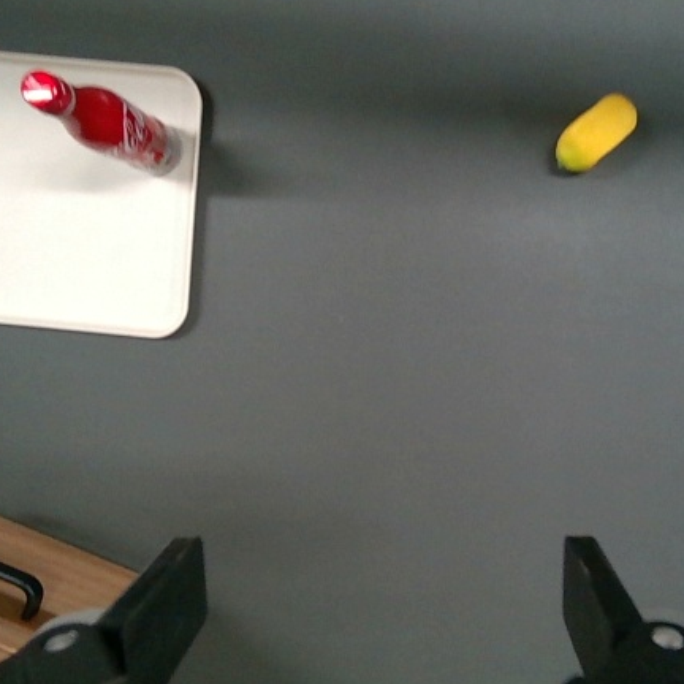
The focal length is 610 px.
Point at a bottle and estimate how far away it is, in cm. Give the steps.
Position in the image: (100, 119)
Opposite edges: (87, 146), (113, 93)
Size in pixels = √((113 - 87)² + (146 - 93)²) = 59 px
True size ≈ 4.7 cm
Depth = focal length × true size / size in pixels = 610 × 4.7 / 59 = 48.6 cm
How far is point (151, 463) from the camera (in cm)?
62.8
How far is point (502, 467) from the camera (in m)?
0.626
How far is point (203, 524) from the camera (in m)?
0.632
